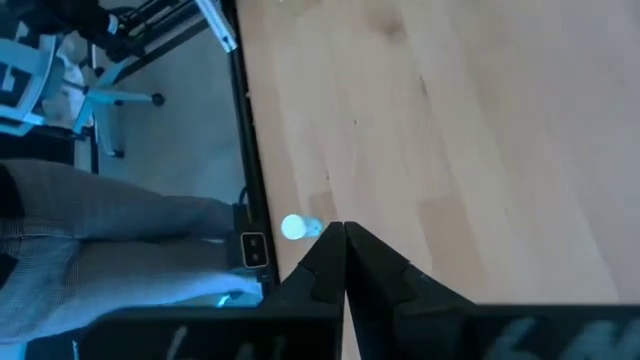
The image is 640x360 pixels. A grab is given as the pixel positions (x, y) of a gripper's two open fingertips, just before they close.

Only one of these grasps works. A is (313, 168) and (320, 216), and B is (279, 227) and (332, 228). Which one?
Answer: B

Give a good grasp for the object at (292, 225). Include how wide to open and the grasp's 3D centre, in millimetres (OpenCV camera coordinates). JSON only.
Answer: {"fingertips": [[304, 246], [306, 207]], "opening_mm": 45, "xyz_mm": [-14, 56, 377]}

